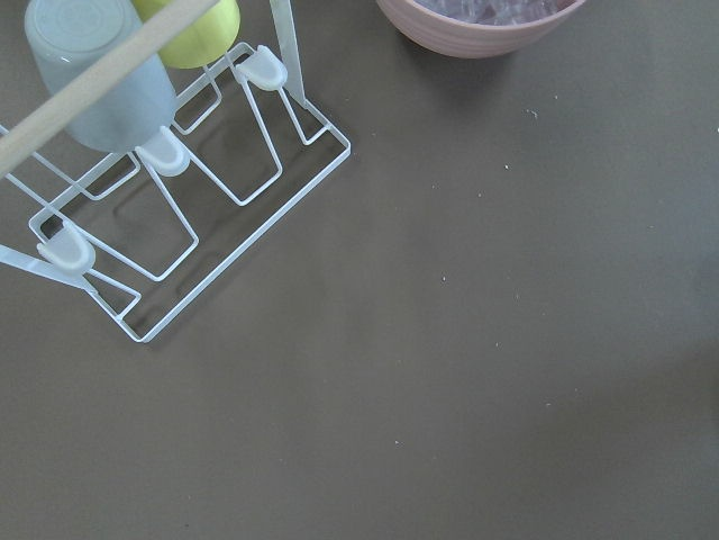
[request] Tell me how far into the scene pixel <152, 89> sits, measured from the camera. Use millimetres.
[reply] 319 millimetres
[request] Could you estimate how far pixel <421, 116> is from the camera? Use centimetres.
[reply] 44.4 centimetres
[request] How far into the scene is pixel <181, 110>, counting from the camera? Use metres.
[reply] 0.433 metres
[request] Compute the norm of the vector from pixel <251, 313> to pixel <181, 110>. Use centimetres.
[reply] 17.9 centimetres
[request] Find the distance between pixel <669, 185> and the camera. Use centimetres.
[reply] 44.3 centimetres
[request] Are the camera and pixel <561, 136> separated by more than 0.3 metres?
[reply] yes
